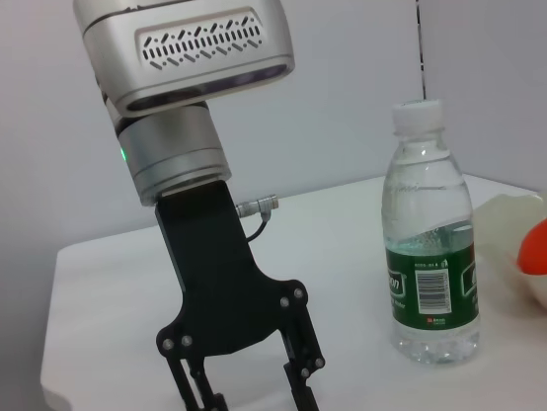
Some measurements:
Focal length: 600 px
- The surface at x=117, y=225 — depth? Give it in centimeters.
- Roughly 87.3 cm.
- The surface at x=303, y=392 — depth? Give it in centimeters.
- Roughly 35.3 cm.
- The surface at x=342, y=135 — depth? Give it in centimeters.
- Roughly 94.1 cm.
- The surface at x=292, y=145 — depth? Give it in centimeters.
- Roughly 92.5 cm.
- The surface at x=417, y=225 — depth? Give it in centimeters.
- Roughly 38.9 cm.
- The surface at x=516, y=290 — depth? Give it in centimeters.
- Roughly 47.5 cm.
